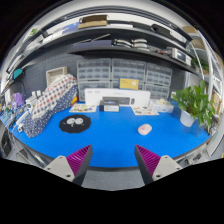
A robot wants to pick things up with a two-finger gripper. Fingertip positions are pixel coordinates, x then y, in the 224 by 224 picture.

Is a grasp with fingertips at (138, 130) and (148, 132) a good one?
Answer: No

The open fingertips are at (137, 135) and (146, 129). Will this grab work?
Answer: No

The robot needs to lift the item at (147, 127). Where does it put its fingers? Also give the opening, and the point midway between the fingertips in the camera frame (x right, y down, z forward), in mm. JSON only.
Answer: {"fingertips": [[136, 129], [151, 132]], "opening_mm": 87, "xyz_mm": [173, 108, 450]}

